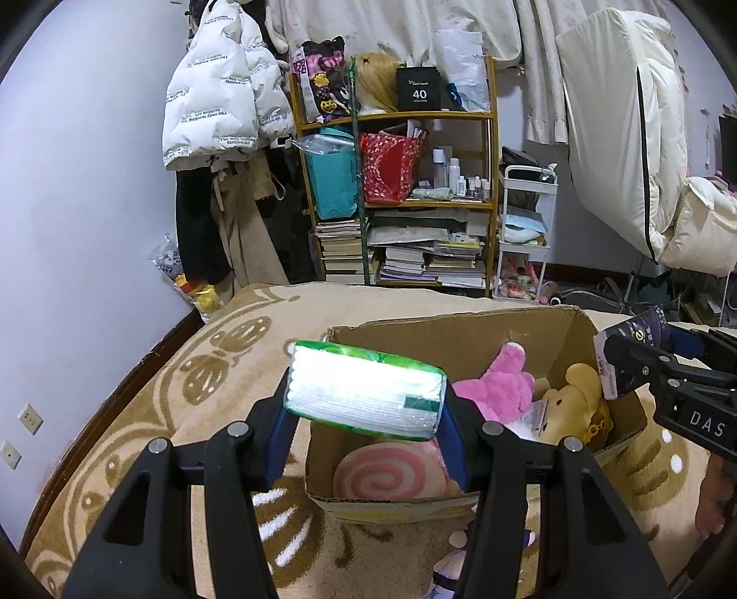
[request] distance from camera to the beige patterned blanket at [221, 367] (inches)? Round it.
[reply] 15 in
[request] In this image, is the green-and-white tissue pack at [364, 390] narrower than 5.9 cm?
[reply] Yes
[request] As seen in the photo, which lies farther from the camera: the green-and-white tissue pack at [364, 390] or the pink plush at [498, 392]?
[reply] The pink plush
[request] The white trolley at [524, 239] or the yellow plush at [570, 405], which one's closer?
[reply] The yellow plush
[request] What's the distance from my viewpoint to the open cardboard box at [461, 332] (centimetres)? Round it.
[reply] 24 cm
